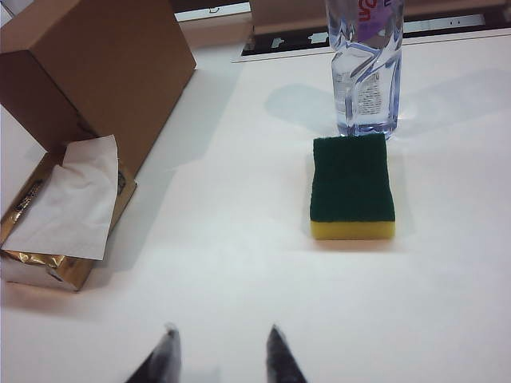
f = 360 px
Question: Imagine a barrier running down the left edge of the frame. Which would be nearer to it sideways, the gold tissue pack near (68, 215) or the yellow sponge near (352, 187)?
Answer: the gold tissue pack

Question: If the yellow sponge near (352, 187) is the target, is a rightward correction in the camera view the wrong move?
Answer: no

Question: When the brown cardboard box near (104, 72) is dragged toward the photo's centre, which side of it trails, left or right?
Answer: left

